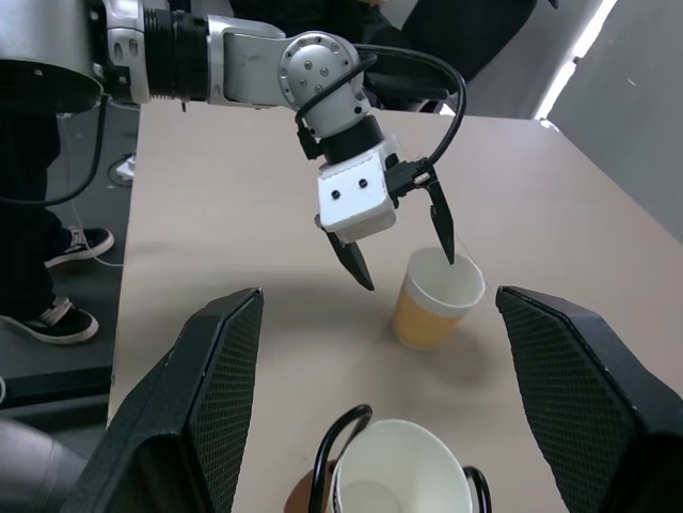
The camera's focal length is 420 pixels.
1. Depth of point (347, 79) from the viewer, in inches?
11.2 in
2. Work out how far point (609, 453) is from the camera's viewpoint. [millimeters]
63 mm
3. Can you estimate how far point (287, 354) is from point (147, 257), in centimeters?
17.9 cm
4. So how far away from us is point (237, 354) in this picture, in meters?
0.081 m
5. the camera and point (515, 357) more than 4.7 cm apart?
yes
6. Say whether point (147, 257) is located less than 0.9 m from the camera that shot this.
yes
